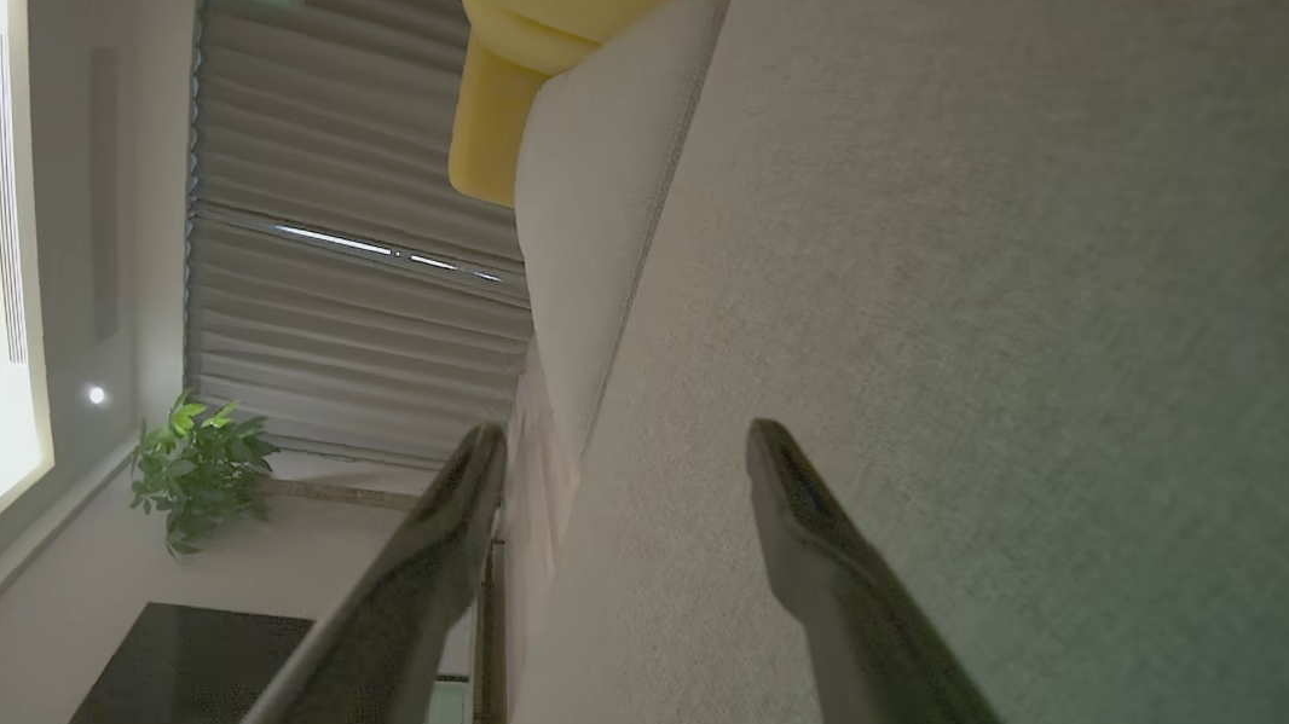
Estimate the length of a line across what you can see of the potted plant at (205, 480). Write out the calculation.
Actual size ≈ 66.6 cm
Edge pixels: (171, 408), (225, 522)
Size in the image = sqrt((225 - 171)^2 + (522 - 408)^2) = 126 px
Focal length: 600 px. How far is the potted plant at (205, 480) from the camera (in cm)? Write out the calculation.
Distance = focal length * actual size / size in the image = 600 * 66.6 / 126 = 317.1 cm
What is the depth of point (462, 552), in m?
0.083
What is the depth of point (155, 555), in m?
2.925
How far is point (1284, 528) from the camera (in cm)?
8.7
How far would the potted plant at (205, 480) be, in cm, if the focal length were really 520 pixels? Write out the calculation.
Distance = focal length * actual size / size in the image = 520 * 66.6 / 126 = 274.9 cm
